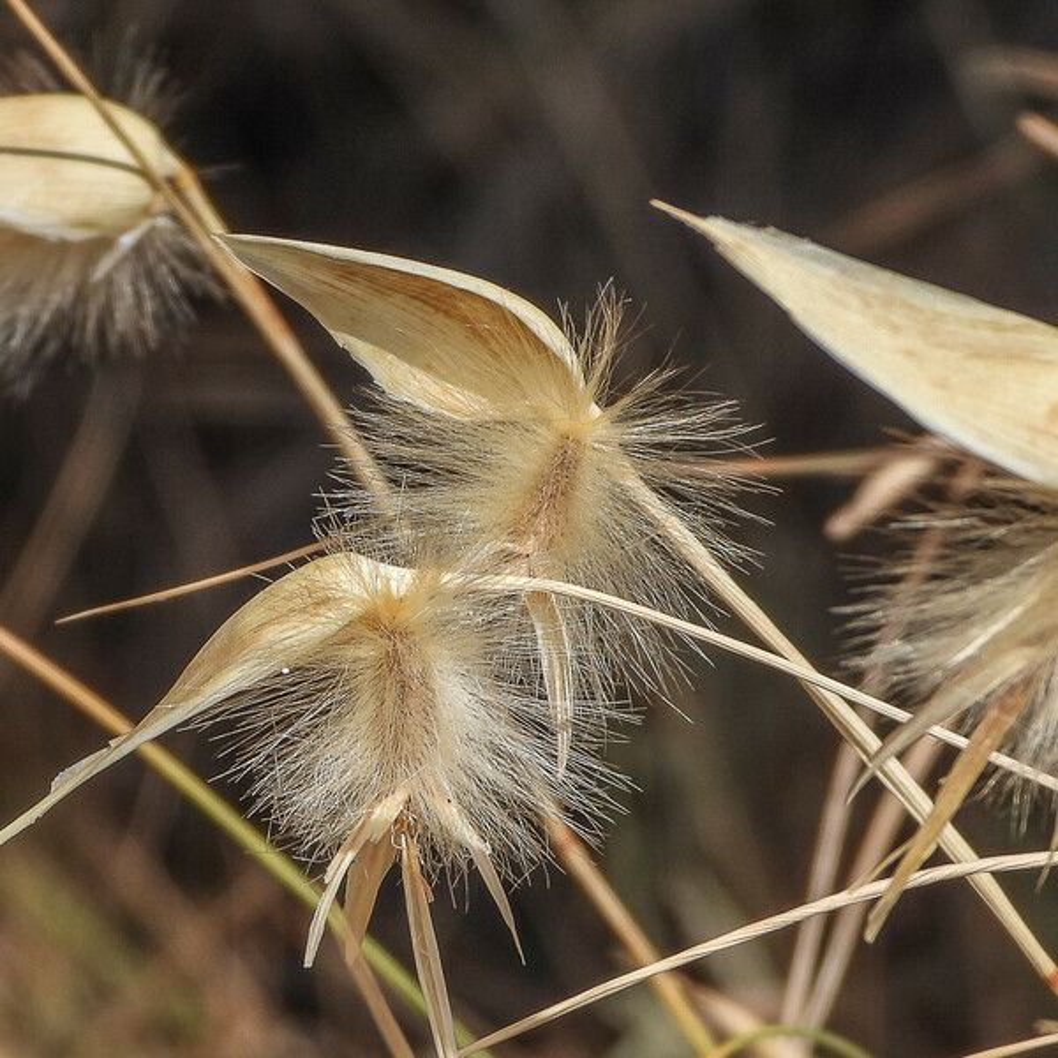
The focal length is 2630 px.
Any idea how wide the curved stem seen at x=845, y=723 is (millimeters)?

1

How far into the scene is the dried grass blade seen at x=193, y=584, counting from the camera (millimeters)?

109

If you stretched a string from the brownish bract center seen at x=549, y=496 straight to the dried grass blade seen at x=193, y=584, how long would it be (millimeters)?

15

